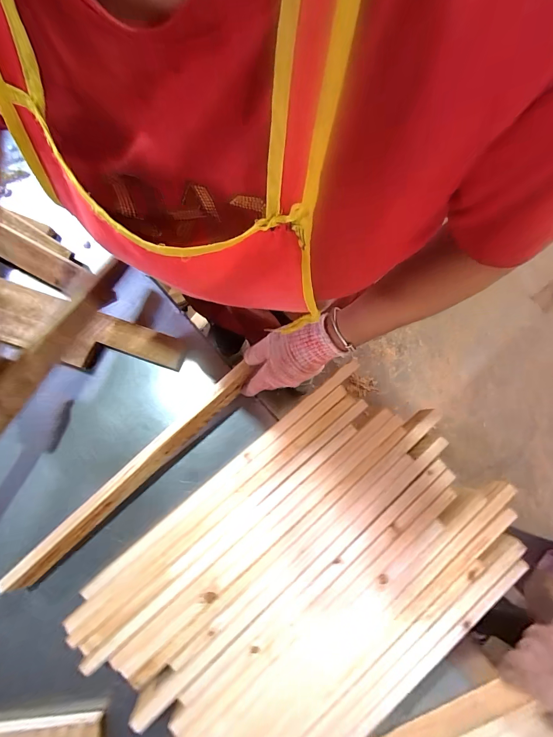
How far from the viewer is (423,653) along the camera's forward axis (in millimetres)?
439

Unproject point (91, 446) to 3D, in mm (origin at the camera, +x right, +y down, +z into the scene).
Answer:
(-304, 129, 535)

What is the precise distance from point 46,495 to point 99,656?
236mm

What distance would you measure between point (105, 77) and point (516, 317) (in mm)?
1651

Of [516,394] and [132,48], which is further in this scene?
[516,394]

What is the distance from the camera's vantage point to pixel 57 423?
54.2 centimetres

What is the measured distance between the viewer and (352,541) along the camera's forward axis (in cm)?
46.5

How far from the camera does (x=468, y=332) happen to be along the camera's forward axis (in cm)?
137.3

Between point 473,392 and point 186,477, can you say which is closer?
point 186,477

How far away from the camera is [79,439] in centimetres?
53.7

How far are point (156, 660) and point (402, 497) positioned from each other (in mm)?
394

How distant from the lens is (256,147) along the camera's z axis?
174 mm

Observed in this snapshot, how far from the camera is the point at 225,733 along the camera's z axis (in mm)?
413

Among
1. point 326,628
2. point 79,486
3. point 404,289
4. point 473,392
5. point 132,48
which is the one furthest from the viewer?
point 473,392

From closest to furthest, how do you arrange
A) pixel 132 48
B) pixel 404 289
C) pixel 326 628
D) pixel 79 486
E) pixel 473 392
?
pixel 132 48 → pixel 404 289 → pixel 326 628 → pixel 79 486 → pixel 473 392

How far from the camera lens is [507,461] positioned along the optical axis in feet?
4.281

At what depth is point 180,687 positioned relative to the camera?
1.372 ft

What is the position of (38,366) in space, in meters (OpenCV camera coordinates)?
(-0.346, -0.003, 0.473)

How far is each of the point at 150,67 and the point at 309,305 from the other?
16.5 cm

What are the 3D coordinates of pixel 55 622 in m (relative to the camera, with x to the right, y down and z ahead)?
(-0.340, 0.391, 0.501)

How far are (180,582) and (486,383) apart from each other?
4.686ft

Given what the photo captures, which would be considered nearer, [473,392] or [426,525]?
[426,525]

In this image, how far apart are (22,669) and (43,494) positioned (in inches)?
9.52
